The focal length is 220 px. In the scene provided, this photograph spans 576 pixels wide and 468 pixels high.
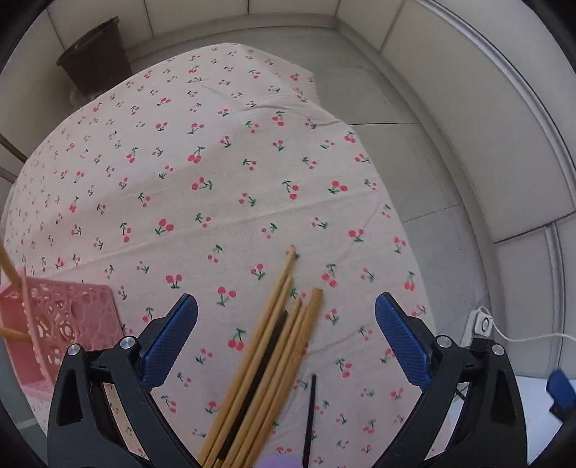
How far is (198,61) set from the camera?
0.210 m

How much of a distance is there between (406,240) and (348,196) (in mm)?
68

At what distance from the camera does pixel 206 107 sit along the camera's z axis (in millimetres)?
188

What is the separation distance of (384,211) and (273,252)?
0.105 meters

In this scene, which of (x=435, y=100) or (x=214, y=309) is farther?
(x=435, y=100)

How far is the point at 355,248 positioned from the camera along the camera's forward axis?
175 mm

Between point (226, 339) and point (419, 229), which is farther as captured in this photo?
point (419, 229)

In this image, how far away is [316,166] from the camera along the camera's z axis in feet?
0.627

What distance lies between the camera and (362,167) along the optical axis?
0.198 meters

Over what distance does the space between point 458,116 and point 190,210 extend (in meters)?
0.655

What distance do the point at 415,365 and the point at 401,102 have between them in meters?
0.821

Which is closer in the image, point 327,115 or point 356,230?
point 356,230

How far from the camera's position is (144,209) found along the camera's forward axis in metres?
0.160

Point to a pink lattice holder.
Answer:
[54,331]

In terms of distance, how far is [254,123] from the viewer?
188 millimetres

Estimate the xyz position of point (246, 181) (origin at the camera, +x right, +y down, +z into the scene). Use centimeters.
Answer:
(-3.4, -4.4, 17.7)

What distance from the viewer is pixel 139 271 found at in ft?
0.496

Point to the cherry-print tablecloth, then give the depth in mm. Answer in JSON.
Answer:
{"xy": [202, 172], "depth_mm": 171}

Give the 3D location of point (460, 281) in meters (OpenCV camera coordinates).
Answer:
(0.466, 0.125, 0.458)
